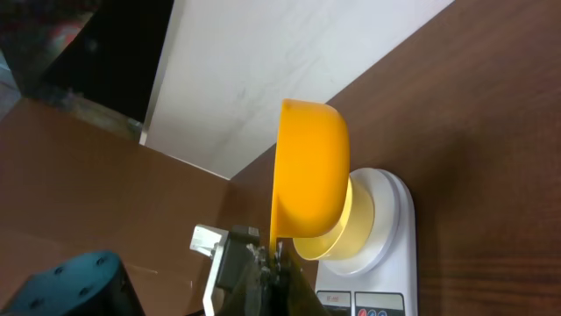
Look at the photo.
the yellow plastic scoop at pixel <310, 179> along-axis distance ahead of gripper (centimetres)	2
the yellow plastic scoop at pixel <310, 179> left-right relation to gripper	right
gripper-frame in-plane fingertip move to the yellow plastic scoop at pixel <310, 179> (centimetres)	1 right, 2 up
